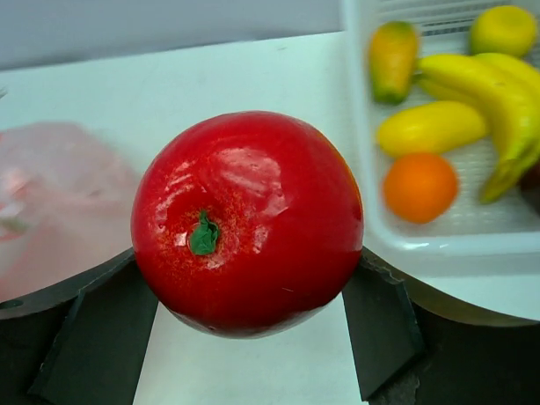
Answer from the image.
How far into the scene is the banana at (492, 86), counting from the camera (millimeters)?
366 millimeters.
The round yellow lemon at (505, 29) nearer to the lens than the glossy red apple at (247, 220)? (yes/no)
No.
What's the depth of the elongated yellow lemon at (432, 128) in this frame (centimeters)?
38.1 centimeters.
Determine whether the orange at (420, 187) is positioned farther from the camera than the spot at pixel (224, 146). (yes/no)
Yes.
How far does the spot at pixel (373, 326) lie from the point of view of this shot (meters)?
0.103 meters.
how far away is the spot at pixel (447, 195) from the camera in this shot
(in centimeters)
34.4 centimeters.
